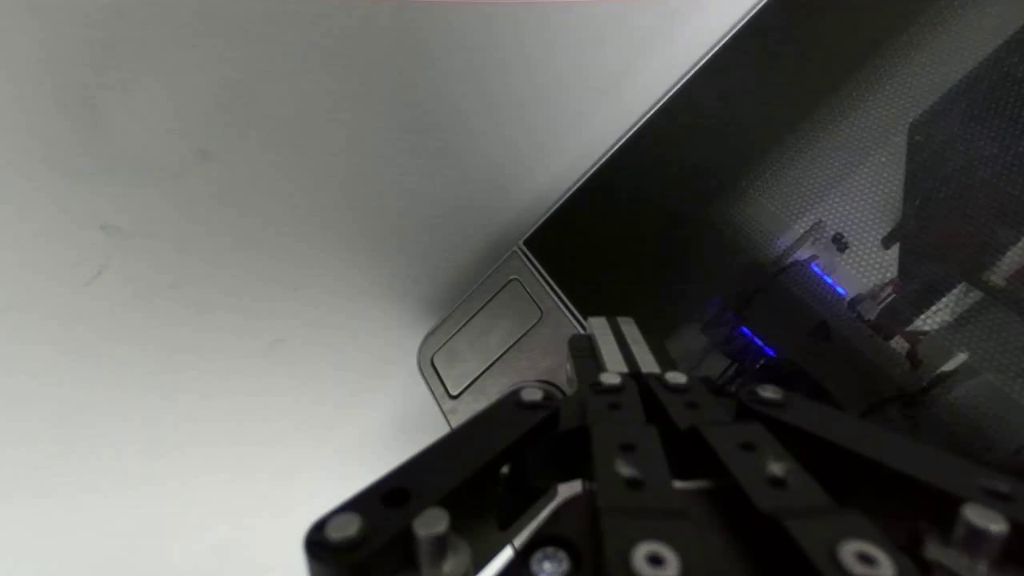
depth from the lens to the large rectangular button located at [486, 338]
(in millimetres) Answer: 255 mm
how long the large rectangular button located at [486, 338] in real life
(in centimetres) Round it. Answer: 6 cm
